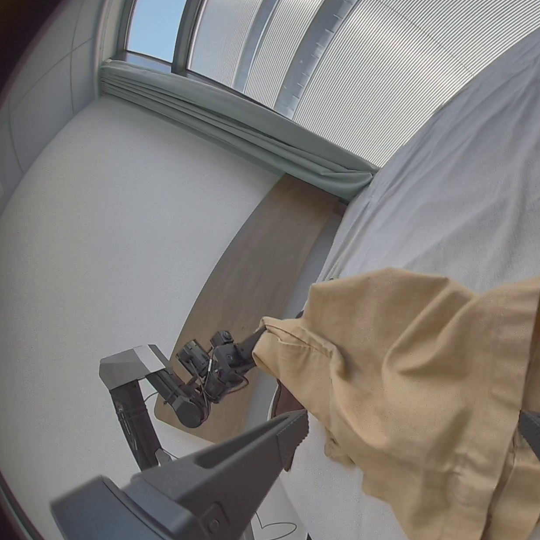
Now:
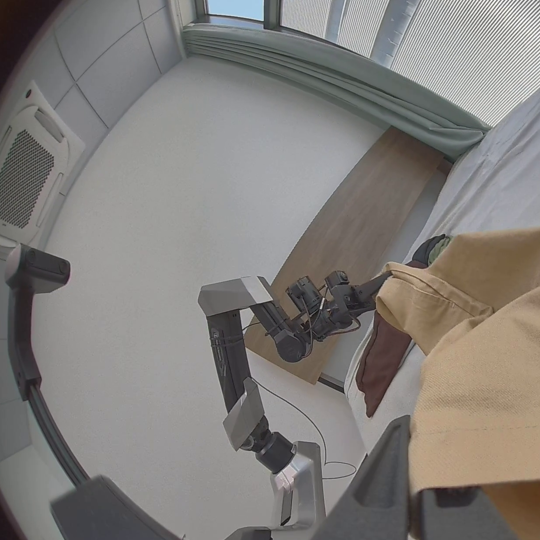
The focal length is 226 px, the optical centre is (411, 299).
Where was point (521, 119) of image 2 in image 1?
[401, 160]
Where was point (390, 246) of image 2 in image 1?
[290, 294]
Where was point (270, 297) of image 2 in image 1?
[162, 365]
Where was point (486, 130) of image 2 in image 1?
[375, 172]
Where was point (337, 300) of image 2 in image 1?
[220, 360]
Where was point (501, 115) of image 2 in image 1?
[390, 155]
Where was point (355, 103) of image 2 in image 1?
[251, 151]
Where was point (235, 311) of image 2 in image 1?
[133, 383]
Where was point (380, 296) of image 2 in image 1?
[255, 352]
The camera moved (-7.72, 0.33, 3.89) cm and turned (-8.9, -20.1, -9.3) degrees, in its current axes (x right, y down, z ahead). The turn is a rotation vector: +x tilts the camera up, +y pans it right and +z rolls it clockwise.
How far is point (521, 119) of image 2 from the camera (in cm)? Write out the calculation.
Same point in image 1: (401, 160)
Lens distortion: too large to triangulate
Depth ≈ 64.2 cm
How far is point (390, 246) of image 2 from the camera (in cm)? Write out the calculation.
Same point in image 1: (290, 294)
Lens distortion: too large to triangulate
Depth ≈ 114.6 cm
